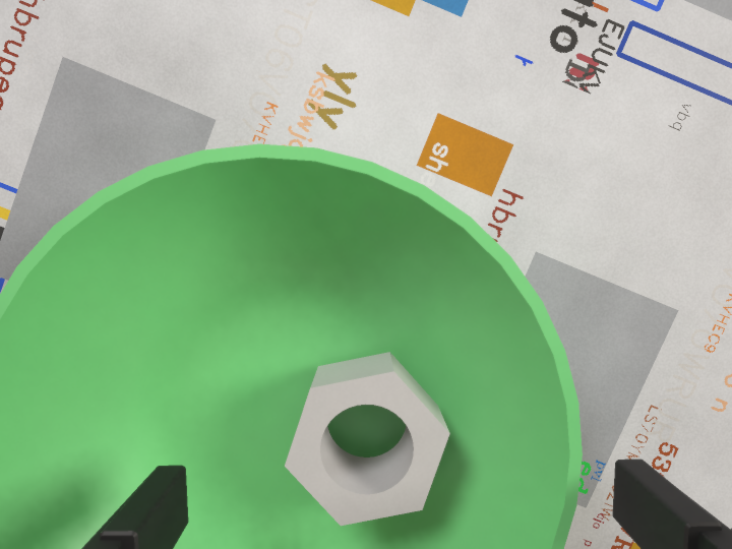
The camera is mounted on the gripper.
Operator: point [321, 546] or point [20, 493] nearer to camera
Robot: Point [20, 493].
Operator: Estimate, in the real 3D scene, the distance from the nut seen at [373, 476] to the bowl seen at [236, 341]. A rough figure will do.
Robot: 57 millimeters.
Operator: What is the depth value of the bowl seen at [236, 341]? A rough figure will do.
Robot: 142 millimeters.
